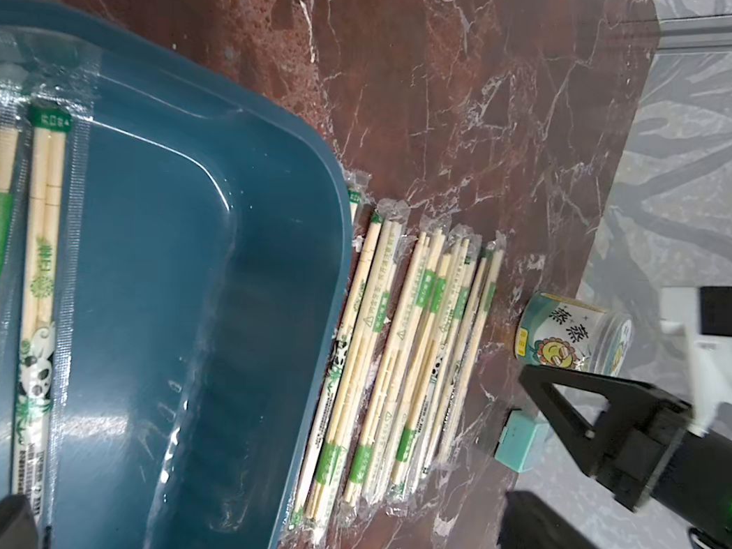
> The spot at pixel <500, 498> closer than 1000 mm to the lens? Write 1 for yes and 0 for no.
1
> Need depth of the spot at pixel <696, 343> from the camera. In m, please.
Approximately 0.365 m.
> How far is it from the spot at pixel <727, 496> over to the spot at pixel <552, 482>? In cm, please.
Approximately 45.9 cm.
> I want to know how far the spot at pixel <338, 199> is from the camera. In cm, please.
Approximately 17.2 cm.
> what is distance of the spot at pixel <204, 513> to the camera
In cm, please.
Approximately 21.5 cm.
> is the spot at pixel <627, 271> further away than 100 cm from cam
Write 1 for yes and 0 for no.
0
